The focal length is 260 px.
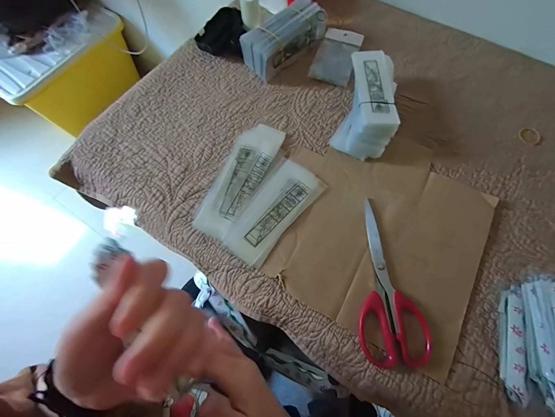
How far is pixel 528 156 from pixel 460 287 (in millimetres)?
245

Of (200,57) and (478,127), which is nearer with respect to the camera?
(478,127)

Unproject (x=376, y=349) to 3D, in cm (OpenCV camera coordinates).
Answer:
(11.4, 16.2, 30.0)

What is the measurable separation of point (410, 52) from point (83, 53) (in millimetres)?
1273

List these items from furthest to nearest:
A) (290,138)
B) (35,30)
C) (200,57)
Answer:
(35,30)
(200,57)
(290,138)

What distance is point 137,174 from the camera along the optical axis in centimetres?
39.1

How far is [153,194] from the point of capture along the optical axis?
376 millimetres

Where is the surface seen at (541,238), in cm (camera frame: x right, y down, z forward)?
(35.1, 4.0, 34.7)

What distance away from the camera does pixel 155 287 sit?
0.500 ft

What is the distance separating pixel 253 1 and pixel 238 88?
155mm

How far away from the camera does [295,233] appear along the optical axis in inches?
13.78

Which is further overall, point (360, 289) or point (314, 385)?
point (314, 385)

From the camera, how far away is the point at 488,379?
0.285 meters

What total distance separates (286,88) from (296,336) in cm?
39.0

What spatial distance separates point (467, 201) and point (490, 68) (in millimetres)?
273

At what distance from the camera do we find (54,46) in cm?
104.1

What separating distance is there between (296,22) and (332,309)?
45.2 cm

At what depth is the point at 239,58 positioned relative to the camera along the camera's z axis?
48.3 centimetres

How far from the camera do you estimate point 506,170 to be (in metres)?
0.387

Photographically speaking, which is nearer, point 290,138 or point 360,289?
point 360,289

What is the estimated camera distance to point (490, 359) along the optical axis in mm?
292

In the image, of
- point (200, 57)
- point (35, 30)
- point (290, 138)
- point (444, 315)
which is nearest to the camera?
point (444, 315)

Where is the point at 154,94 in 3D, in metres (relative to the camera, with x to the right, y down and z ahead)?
(-0.212, -0.197, 0.450)
